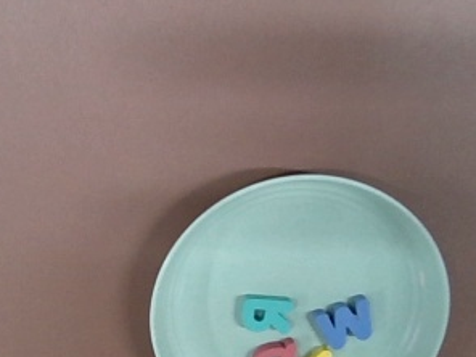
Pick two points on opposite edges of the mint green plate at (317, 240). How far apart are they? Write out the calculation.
Physical size ≈ 19.9 cm
Opposite edges: (155, 348), (445, 267)
Size in the image = sqrt((445 - 155)^2 + (348 - 267)^2) = 301 px
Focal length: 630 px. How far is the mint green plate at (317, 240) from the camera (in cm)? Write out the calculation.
Distance = focal length * physical size / size in the image = 630 * 19.9 / 301 = 41.7 cm
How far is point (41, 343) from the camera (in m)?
0.445
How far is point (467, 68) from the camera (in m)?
0.392
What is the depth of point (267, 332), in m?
0.443
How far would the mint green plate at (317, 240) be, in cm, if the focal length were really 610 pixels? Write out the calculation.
Distance = focal length * physical size / size in the image = 610 * 19.9 / 301 = 40.3 cm
